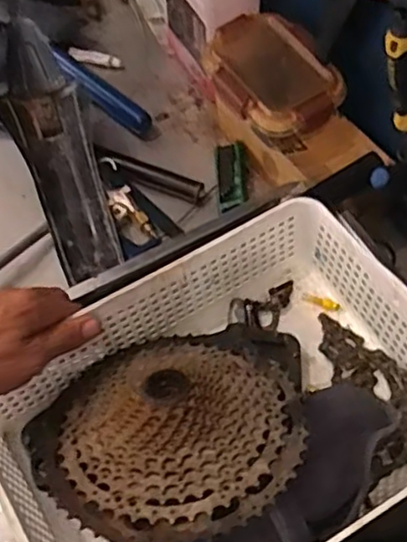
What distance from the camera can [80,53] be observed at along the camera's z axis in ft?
2.747

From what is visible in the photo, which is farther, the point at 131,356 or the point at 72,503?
the point at 131,356

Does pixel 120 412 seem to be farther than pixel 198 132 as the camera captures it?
No

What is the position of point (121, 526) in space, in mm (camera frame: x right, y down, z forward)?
(-53, 167, 410)

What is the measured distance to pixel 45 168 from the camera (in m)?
0.714

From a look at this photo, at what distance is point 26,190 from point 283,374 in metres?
0.389

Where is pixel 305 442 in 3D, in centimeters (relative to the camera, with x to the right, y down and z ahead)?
(7.3, 12.2, 45.1)

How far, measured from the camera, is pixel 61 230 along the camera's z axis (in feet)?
2.264

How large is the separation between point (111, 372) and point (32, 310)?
0.086m

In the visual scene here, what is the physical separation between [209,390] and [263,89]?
34.4 cm

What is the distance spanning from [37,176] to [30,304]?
277mm

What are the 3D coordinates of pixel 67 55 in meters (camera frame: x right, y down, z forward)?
(-0.168, -0.266, 0.833)

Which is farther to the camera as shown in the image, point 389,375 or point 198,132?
point 198,132

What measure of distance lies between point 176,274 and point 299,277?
0.434ft

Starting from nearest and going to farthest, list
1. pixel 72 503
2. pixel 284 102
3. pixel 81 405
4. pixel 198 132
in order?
pixel 72 503 < pixel 81 405 < pixel 284 102 < pixel 198 132

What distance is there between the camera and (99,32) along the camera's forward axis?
85.7 centimetres

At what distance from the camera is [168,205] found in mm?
745

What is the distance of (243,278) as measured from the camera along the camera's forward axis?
22.95 inches

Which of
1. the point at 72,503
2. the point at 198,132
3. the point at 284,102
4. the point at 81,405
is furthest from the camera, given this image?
the point at 198,132

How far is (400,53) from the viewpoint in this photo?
0.484 m

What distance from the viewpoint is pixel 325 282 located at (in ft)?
1.922

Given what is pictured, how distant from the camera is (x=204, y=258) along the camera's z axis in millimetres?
530

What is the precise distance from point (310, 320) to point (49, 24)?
0.535 metres
